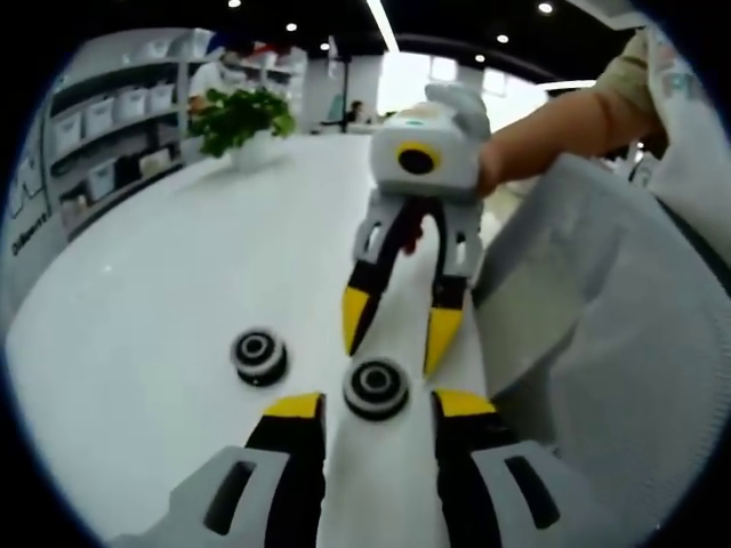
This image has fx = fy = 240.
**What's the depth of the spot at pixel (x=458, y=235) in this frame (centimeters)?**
It's roughly 16.1 centimeters from the lens.

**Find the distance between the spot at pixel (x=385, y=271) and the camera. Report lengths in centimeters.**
The camera is 18.1 centimeters from the spot at pixel (x=385, y=271).

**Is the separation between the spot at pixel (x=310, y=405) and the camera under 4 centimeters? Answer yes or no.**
No.

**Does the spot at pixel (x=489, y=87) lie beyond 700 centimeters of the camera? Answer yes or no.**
No.

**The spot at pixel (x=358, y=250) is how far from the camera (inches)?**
Looks like 7.1 inches.

